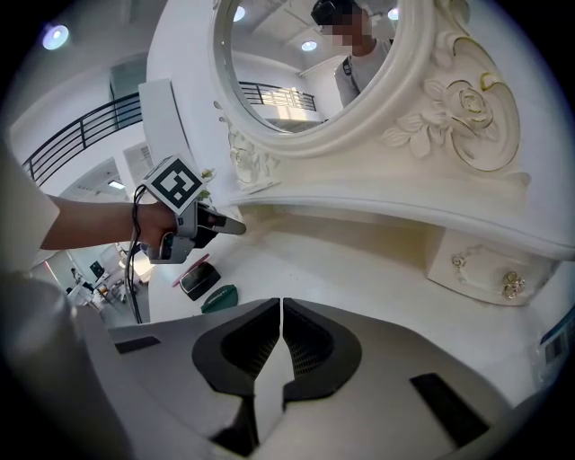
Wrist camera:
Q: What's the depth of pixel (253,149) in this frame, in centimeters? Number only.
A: 34.8
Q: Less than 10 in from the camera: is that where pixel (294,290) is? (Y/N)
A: Y
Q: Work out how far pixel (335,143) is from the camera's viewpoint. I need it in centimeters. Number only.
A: 19.4
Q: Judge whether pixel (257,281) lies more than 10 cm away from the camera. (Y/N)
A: Y
